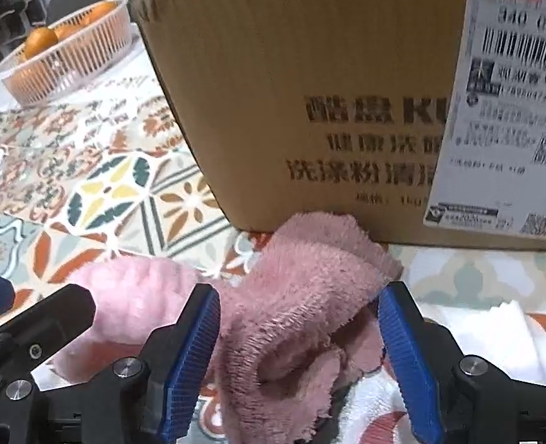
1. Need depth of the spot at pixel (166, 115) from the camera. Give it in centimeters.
Roughly 36.3 cm.
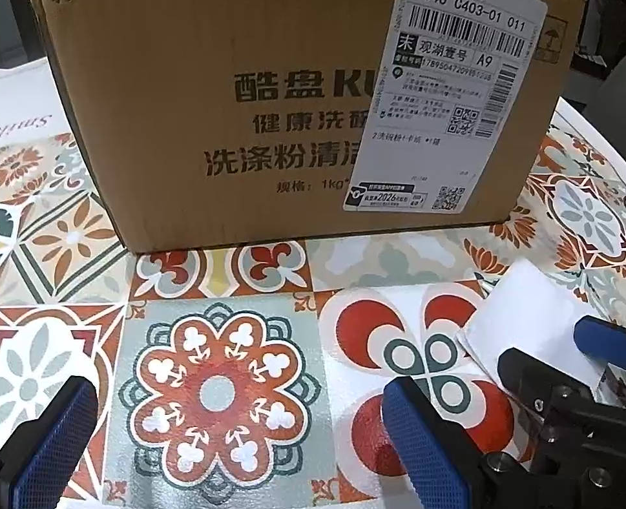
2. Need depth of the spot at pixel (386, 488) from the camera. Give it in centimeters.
Roughly 13.1 cm.
